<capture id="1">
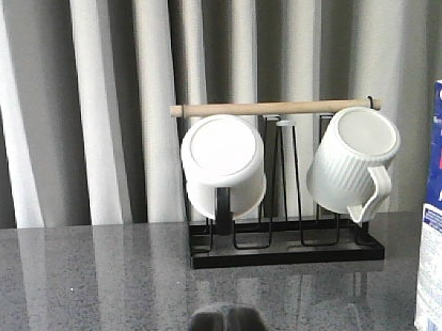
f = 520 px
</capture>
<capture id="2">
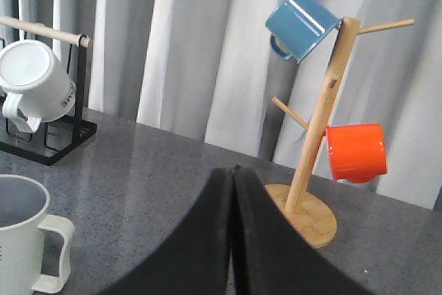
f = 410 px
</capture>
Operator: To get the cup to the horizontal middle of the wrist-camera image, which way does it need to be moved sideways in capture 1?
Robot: left
